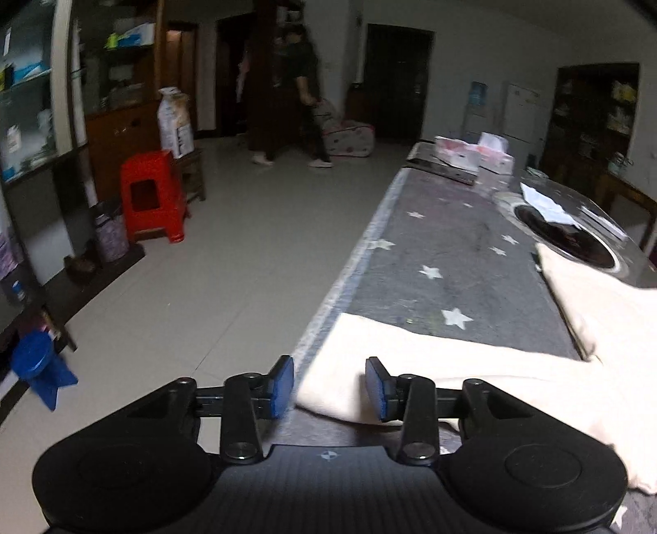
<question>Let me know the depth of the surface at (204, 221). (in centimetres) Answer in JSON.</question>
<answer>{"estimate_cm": 182.1}</answer>
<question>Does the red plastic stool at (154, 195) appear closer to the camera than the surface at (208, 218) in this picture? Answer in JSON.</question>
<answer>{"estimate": true}</answer>
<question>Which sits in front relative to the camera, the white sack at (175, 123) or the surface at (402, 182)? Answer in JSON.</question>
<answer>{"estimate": "surface at (402, 182)"}</answer>
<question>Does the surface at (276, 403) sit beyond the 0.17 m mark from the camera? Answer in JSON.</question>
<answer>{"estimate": false}</answer>
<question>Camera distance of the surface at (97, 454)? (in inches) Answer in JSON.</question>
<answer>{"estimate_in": 1.8}</answer>
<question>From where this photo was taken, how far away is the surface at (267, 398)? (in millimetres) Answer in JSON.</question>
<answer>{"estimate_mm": 96}</answer>
